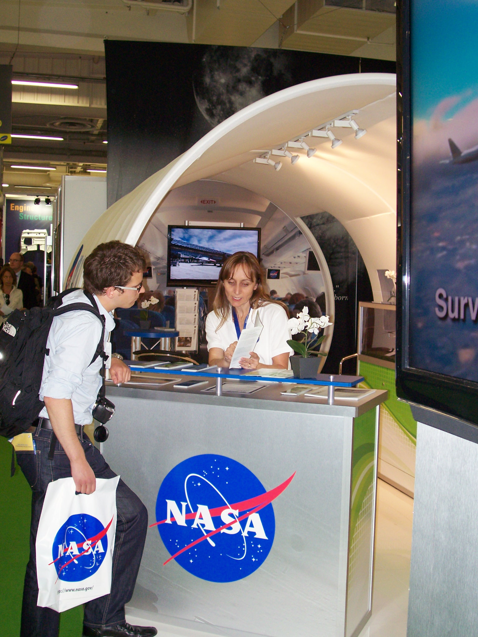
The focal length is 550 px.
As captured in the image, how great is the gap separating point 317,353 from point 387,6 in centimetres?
565

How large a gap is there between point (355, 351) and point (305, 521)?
577cm

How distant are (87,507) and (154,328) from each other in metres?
5.15

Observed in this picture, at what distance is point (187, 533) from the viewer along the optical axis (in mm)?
2412

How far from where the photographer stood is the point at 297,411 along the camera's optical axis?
88.4 inches

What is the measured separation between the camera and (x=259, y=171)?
251 inches

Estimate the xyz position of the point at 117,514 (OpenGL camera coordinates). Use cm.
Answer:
(-49, -80, -222)

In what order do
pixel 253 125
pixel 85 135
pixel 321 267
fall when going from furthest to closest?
pixel 85 135 → pixel 321 267 → pixel 253 125

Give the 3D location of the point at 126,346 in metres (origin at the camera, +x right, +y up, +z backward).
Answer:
(-1.65, -0.40, -8.05)

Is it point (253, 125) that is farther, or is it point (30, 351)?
point (253, 125)

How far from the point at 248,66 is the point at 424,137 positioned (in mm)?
4824

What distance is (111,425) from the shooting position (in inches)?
102

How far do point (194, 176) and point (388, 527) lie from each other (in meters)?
2.76

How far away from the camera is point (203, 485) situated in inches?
93.7

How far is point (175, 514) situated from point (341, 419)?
871 millimetres

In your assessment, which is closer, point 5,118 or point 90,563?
point 90,563

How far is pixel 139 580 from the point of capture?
99.7 inches

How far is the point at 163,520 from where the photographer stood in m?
2.47

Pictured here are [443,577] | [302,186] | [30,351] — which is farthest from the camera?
[302,186]

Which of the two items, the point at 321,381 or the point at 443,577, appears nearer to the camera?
the point at 443,577

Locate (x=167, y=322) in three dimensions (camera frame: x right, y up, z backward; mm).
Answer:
(-1027, -56, -7859)

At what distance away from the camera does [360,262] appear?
7566 mm

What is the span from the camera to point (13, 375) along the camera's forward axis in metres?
1.97
